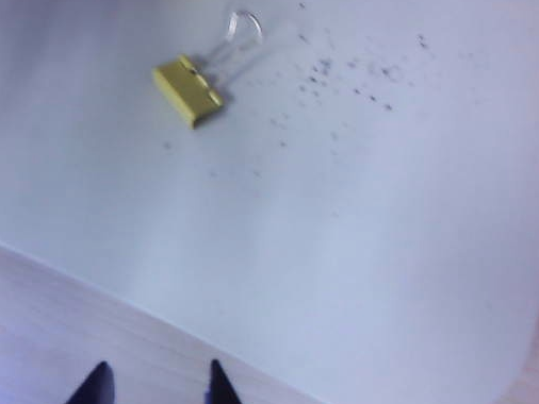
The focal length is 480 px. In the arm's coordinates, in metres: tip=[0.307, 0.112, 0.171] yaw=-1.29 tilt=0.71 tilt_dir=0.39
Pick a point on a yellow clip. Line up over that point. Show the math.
Yellow clip: at (189, 93)
Spot straight below the gripper: (212, 313)
Error right in the picture ~ -0.009 m
Error up in the picture ~ 0.085 m
Picture right, in the arm's axes = (cos(yaw), sin(yaw)) = (cos(-1.29), sin(-1.29)) = (0.277, -0.961)
Picture up, in the arm's axes = (-sin(yaw), cos(yaw)) = (0.961, 0.277)
Move = error right * picture right + error up * picture up = -0.009 * (0.277, -0.961) + 0.085 * (0.961, 0.277) = (0.079, 0.032) m
New position = tip + move = (0.307, 0.112) + (0.079, 0.032) = (0.386, 0.144) m
Distance to move = sqrt(0.079**2 + 0.032**2) = 0.085 m
Lined up already (within 0.02 m)? 0.085 >= 0.02, so no
